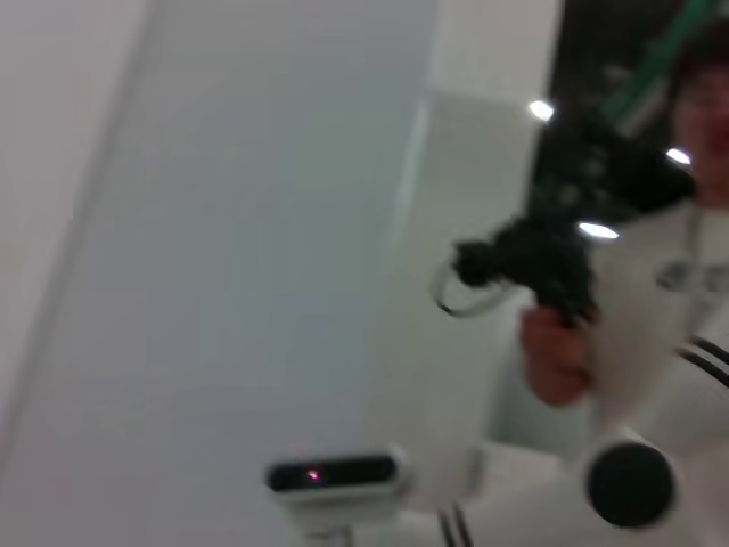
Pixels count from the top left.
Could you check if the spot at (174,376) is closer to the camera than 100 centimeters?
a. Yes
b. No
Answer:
a
